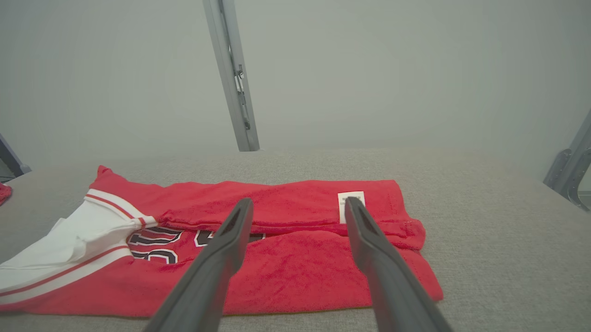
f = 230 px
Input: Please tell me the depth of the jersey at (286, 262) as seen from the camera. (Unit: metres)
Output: 0.187
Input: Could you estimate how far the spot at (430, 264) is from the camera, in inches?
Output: 7.9
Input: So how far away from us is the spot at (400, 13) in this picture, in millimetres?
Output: 535
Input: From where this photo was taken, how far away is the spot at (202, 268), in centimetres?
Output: 6.8
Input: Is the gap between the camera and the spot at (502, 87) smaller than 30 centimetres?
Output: no
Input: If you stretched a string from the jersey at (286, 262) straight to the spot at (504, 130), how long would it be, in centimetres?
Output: 78.4
